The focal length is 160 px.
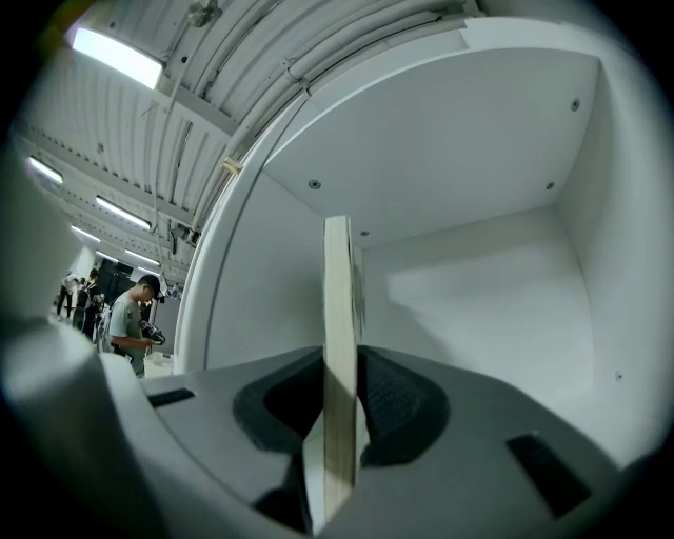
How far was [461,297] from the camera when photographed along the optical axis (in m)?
0.198

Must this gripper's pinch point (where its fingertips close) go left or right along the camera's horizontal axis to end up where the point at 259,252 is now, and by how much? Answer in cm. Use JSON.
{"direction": "left", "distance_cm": 7.0}

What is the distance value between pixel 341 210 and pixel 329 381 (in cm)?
20.6

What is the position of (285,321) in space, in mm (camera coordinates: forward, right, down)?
(152, -54, 54)

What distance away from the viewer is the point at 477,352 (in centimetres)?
16.2

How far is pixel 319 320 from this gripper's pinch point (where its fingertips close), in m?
0.086

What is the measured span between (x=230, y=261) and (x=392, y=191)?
0.194 m

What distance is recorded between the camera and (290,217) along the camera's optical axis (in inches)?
7.13

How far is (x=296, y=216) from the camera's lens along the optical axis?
0.622ft

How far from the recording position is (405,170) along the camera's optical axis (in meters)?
0.153

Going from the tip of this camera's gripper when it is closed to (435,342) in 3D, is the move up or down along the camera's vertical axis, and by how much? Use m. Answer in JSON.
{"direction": "down", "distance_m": 0.057}

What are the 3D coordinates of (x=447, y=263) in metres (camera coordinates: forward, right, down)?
(0.224, 0.170, -0.007)

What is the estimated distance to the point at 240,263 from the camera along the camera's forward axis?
0.412 feet

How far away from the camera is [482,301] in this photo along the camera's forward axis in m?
0.178

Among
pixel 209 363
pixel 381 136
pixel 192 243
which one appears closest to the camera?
pixel 209 363

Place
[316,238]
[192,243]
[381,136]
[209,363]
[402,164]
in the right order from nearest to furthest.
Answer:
[209,363] < [381,136] < [402,164] < [316,238] < [192,243]

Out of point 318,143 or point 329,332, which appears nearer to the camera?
point 329,332

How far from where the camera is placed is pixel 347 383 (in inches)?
3.17

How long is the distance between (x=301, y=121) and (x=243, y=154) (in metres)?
1.283

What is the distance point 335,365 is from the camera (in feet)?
0.278

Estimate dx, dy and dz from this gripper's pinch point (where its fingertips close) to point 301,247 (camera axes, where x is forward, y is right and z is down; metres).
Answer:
(0.082, -0.039, -0.077)

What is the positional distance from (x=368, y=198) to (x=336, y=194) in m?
0.042

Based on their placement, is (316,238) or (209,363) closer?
(209,363)

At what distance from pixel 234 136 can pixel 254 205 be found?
1216mm

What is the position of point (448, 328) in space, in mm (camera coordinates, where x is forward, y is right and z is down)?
(197, 158, 89)

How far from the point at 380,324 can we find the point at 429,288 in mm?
100

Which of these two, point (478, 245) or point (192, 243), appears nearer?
point (478, 245)
